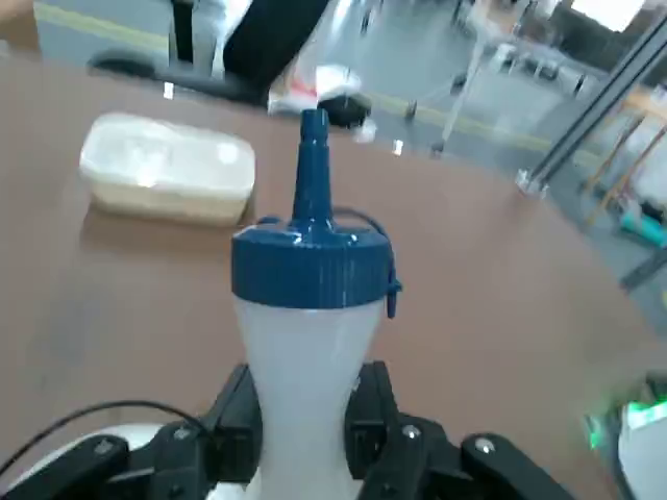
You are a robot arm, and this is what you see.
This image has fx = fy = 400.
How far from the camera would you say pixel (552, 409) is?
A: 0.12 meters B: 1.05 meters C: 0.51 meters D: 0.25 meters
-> C
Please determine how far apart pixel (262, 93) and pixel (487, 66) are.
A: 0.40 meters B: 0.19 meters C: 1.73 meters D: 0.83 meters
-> C
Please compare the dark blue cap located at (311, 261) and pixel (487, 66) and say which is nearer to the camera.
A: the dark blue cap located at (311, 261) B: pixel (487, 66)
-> A
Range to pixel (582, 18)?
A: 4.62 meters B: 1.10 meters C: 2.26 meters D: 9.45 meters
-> C
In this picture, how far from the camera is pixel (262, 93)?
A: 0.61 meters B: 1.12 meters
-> B
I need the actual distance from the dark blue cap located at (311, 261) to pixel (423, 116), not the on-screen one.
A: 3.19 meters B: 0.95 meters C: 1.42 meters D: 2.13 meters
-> A
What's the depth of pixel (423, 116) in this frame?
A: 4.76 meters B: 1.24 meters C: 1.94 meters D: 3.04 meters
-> D
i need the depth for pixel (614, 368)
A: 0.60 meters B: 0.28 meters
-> A
